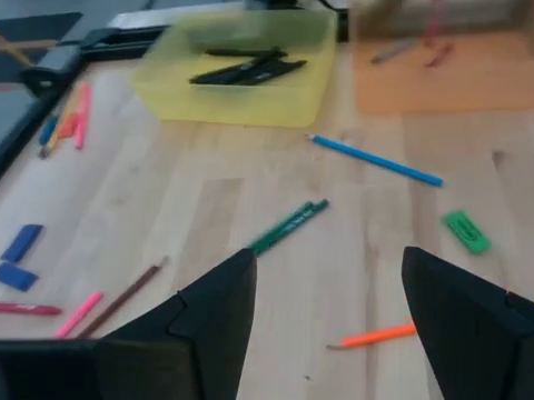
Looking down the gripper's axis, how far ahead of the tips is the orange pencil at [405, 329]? Something like 5.8in.
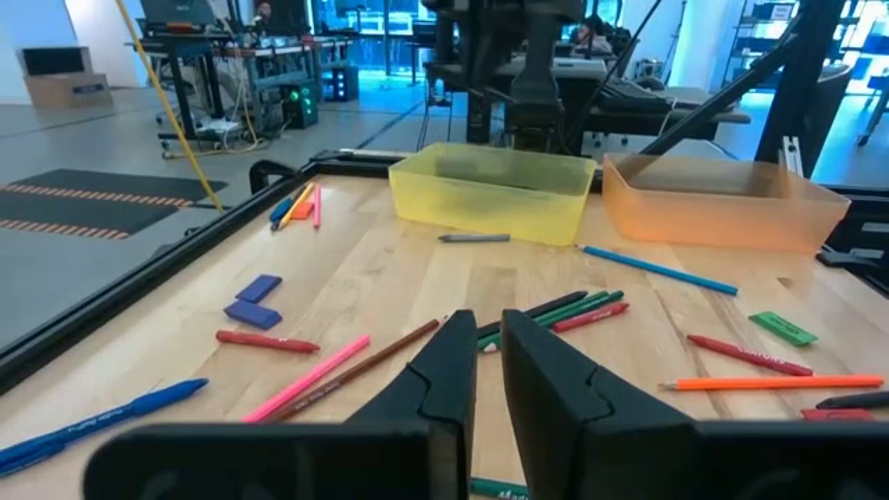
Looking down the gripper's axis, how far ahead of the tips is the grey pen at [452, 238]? Something like 16.7in.
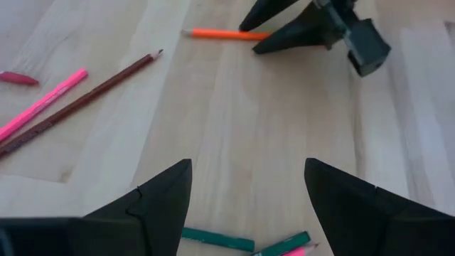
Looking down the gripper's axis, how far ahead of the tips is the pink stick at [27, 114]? Something like 3.2in.
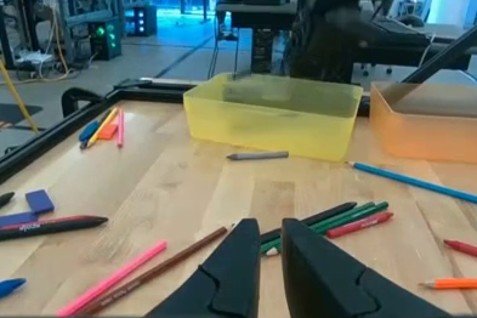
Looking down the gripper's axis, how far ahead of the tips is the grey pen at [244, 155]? Something like 16.7in.
